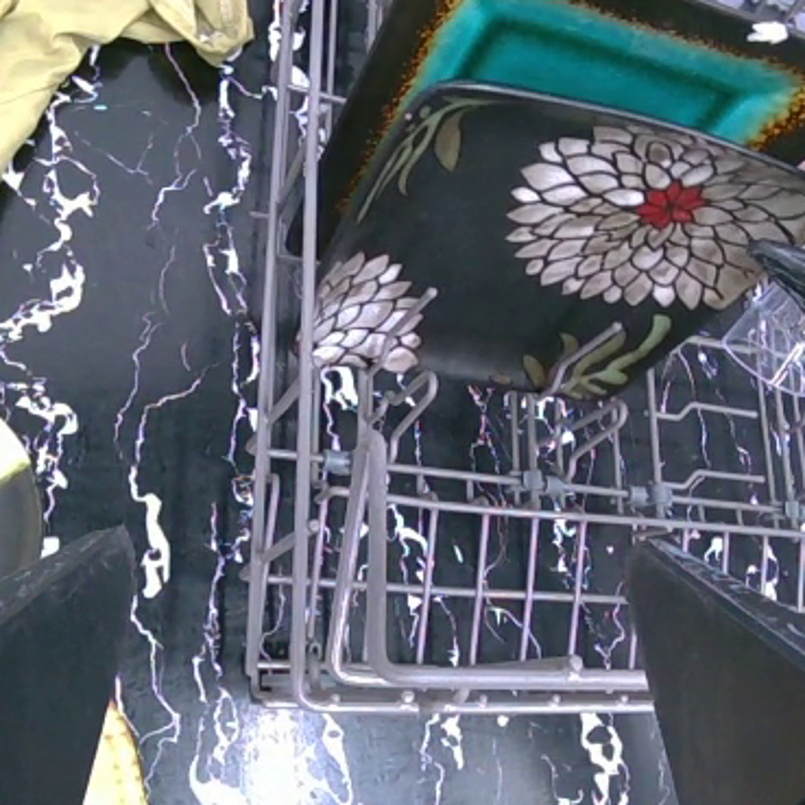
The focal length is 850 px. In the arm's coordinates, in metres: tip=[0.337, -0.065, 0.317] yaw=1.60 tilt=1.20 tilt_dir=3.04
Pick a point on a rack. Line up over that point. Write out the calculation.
Rack: at (443, 529)
Going straight down, the gripper lands at: (181, 662)
Error right in the image ≈ 0.140 m
Error up in the image ≈ 0.080 m
Image right, in the arm's axes = (cos(yaw), sin(yaw)) = (cos(1.60), sin(1.60)) = (-0.029, 1.000)
Image up, in the arm's axes = (-sin(yaw), cos(yaw)) = (-1.000, -0.029)
Move = error right × image right + error up × image up = 0.140 × (-0.029, 1.000) + 0.080 × (-1.000, -0.029) = (-0.084, 0.138) m
New position = tip + move = (0.337, -0.065) + (-0.084, 0.138) = (0.253, 0.073) m
Distance to move = √((-0.084)² + 0.138²) = 0.162 m
Already lined up (within 0.02 m)? 0.162 ≥ 0.02, so no
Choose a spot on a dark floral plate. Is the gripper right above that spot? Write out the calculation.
Dark floral plate: at (531, 243)
Going straight down, the gripper lands at: (181, 662)
Error right in the image ≈ 0.120 m
Error up in the image ≈ 0.179 m
Image right, in the arm's axes = (cos(yaw), sin(yaw)) = (cos(1.60), sin(1.60)) = (-0.029, 1.000)
Image up, in the arm's axes = (-sin(yaw), cos(yaw)) = (-1.000, -0.029)
Move = error right × image right + error up × image up = 0.120 × (-0.029, 1.000) + 0.179 × (-1.000, -0.029) = (-0.182, 0.115) m
New position = tip + move = (0.337, -0.065) + (-0.182, 0.115) = (0.155, 0.050) m
Distance to move = √((-0.182)² + 0.115²) = 0.215 m
Lined up (within 0.02 m)? 0.215 ≥ 0.02, so no
